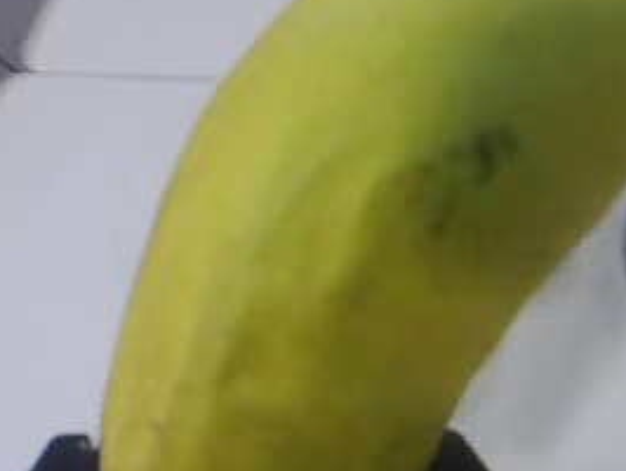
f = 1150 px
<question>Which is closer to where the photo was taken from, point (467, 128) or point (88, 250)?</question>
<answer>point (467, 128)</answer>
<question>What's the depth of the yellow banana @ (441, 173) in this frame?</question>
<answer>85 millimeters</answer>
<question>What's the camera depth reading for point (391, 93)?</question>
<answer>85 millimeters</answer>
<question>Compute the depth of point (314, 429) in camera coordinates.</question>
<answer>89 millimeters</answer>
<question>Tell me the distance from the viewpoint to point (314, 116).</question>
<answer>86 millimeters</answer>
<question>Find the distance between point (325, 215) and the camera.</question>
<answer>85 millimeters</answer>
<question>distance from the yellow banana @ (441, 173) to point (467, 128)?</question>
<answer>4 millimeters</answer>
<question>Say the depth of point (521, 27).</question>
<answer>85 millimeters</answer>
